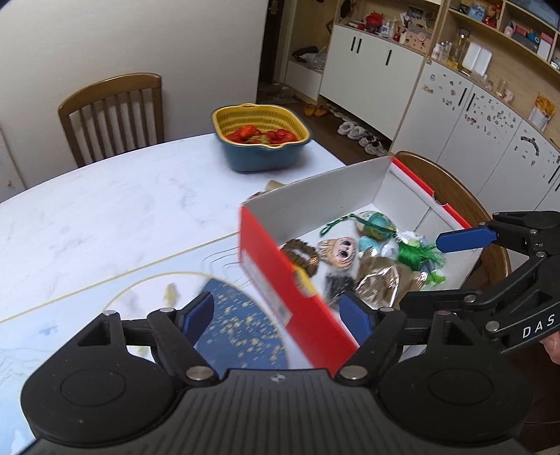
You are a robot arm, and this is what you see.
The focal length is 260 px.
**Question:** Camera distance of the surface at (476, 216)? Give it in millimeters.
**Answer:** 506 mm

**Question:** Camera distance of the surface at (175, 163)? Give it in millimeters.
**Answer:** 477 mm

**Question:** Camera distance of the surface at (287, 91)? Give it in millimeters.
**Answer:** 2699 mm

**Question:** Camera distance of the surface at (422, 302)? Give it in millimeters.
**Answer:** 144 mm

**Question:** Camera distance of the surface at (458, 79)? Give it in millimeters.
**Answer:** 1257 mm

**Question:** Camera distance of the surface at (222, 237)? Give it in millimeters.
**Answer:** 378 mm

